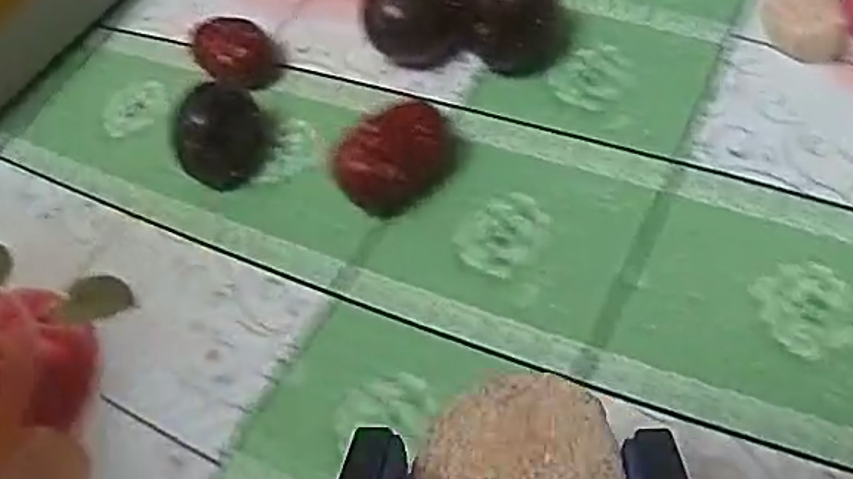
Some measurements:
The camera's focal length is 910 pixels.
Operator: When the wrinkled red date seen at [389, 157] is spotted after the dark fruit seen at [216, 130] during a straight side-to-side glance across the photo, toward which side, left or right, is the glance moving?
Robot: right
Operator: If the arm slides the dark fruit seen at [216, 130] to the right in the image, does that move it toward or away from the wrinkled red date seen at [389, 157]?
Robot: toward
